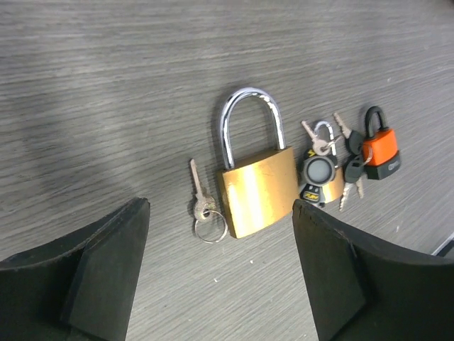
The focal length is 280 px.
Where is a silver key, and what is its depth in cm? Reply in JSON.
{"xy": [206, 202], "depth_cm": 19.1}
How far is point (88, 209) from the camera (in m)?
0.15
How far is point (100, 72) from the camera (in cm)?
14.5
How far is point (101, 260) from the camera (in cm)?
9.1
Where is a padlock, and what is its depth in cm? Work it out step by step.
Position in the image: (259, 186)
Opposite edges: (243, 89), (266, 227)
Span in the image = √((266 - 243)² + (227 - 89)²) = 140 px
Actual span ≈ 9.8 cm
Depth = focal length × actual span / span in the image = 280 × 9.8 / 140 = 19.6 cm
